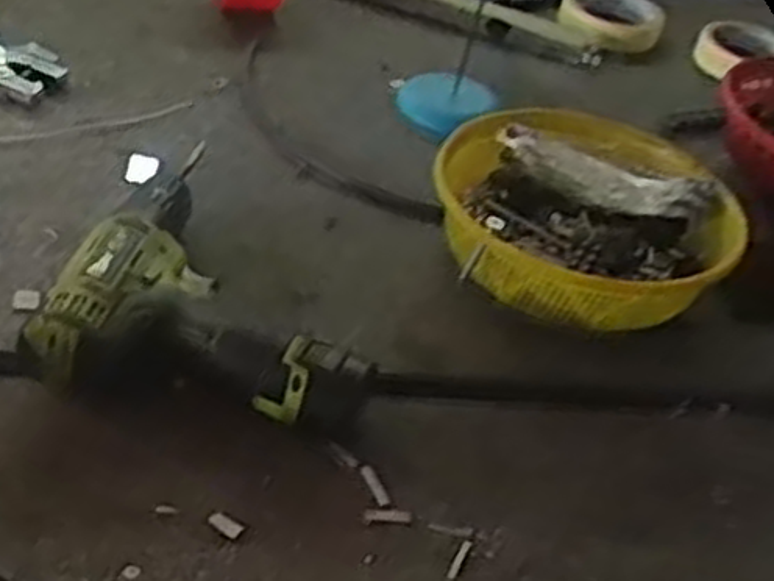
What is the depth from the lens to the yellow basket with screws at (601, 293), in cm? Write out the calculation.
Edge pixels: (431, 172), (746, 251)
Actual size parallel to the image plane ≈ 21.4 cm
Size in the image = √((746 − 431)² + (251 − 172)²) = 325 px
Focal length ≈ 1140 px
Depth = focal length × actual size ÷ size in the image = 1140 × 21.4 ÷ 325 = 75.1 cm
